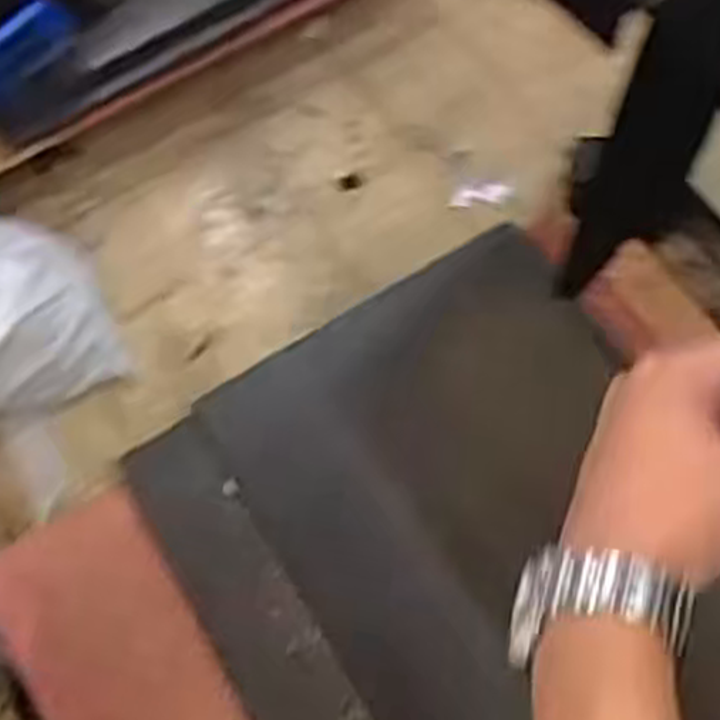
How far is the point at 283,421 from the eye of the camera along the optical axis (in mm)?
1566

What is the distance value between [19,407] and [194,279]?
326mm

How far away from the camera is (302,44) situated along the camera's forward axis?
1.784 m

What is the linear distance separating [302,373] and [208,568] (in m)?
0.300

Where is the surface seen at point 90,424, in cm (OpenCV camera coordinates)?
(-37.7, 8.9, 162.7)

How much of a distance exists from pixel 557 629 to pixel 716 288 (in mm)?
1422

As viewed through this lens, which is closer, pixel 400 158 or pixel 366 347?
pixel 366 347

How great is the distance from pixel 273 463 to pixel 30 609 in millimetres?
358

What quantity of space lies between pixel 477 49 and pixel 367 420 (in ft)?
2.319

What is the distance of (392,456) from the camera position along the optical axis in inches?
63.27

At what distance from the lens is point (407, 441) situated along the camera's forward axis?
5.271 ft

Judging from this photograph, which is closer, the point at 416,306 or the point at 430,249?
the point at 416,306

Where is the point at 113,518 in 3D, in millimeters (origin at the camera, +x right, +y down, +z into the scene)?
(-290, 186, 1377)

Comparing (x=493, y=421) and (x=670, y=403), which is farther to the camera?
(x=493, y=421)

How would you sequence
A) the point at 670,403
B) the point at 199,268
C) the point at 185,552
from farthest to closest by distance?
the point at 199,268 > the point at 185,552 > the point at 670,403

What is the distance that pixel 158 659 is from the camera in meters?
1.378

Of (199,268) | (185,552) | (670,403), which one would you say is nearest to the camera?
(670,403)

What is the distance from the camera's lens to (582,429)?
64.30 inches

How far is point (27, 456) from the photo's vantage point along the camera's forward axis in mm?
1587

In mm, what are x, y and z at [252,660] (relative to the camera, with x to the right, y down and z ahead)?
(-126, 356, 1385)

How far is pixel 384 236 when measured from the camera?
177.2 centimetres

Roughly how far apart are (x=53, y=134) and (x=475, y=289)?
631 millimetres

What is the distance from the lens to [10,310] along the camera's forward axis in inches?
59.04
